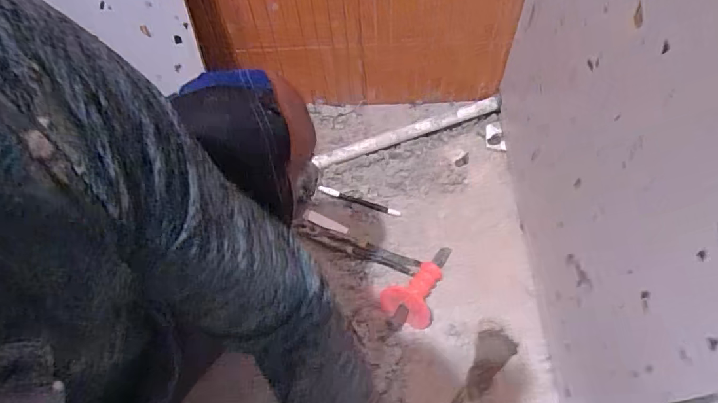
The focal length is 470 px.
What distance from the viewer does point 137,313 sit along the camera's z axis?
0.747 feet

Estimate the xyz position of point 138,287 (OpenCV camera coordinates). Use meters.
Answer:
(-0.106, 0.042, 0.226)

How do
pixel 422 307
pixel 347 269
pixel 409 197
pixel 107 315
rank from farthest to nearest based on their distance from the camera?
pixel 409 197, pixel 347 269, pixel 422 307, pixel 107 315

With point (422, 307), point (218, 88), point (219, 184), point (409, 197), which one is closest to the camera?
point (219, 184)

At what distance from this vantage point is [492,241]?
774 mm

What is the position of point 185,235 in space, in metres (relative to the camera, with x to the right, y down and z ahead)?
(-0.090, 0.018, 0.244)

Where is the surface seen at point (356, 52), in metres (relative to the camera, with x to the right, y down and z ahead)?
(-0.004, -0.277, 0.871)

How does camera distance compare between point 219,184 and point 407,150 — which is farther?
point 407,150

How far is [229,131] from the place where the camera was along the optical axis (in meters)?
0.350

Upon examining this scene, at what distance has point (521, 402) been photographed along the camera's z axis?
25.45 inches

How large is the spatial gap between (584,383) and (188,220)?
530 millimetres

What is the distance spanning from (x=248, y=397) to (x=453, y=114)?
0.608 metres

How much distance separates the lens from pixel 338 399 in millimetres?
369

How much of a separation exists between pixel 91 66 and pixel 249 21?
2.197 ft

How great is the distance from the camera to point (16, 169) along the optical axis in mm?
168

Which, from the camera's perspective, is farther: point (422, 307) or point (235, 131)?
point (422, 307)

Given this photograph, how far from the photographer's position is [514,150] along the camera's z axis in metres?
0.868

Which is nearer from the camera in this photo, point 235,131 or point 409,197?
point 235,131

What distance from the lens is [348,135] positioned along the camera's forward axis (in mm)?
927

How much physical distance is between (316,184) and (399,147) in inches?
6.91

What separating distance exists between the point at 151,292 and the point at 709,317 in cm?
38.2

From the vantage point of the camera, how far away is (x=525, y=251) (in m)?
0.757

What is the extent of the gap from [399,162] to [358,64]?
0.671 feet
